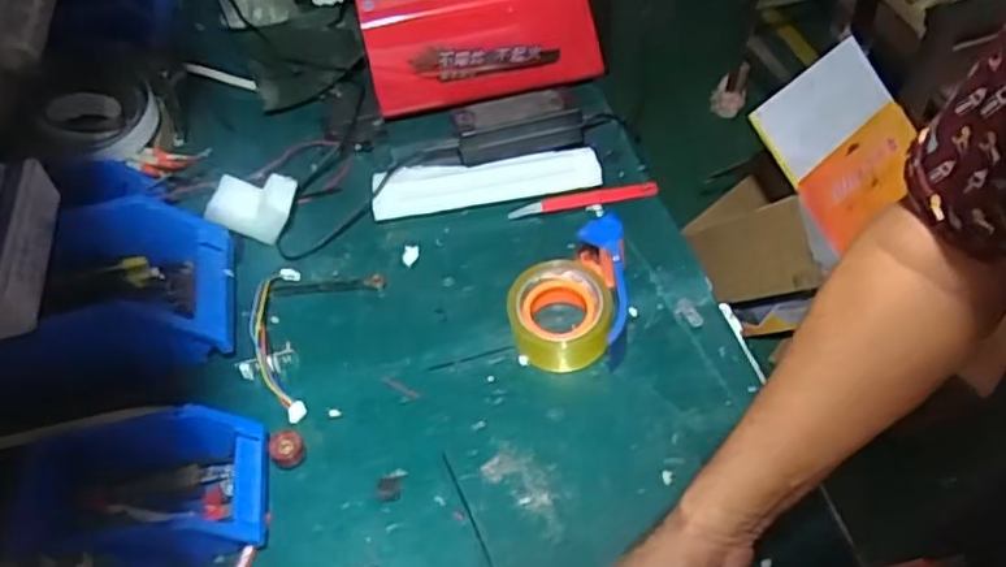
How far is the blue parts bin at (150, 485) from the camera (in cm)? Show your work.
Endpoints: (14, 489), (268, 489)
Actual span ~ 21.4 cm
Apparent span = 268 - 14 = 254 px
Focal length ~ 790 px
Depth = focal length * actual span / apparent span = 790 * 21.4 / 254 = 66.6 cm
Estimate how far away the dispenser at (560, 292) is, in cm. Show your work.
Endpoints: (583, 225), (582, 369)
Actual span ~ 14.2 cm
Apparent span = sqrt((583 - 582)**2 + (369 - 225)**2) = 144 px
Depth = focal length * actual span / apparent span = 790 * 14.2 / 144 = 77.9 cm
